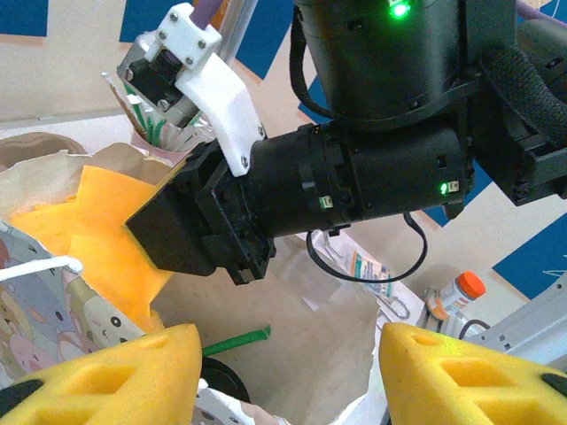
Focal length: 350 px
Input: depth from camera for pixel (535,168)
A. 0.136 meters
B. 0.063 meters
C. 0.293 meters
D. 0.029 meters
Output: A.
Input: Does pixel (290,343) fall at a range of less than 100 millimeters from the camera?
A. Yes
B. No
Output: B.
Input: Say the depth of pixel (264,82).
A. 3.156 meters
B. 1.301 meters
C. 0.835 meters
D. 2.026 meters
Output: C.
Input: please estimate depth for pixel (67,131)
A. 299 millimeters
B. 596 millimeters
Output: B.
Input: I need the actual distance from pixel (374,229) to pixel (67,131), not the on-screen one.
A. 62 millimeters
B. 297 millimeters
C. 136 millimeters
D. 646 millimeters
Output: D.
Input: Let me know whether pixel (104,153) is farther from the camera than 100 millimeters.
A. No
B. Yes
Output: B.
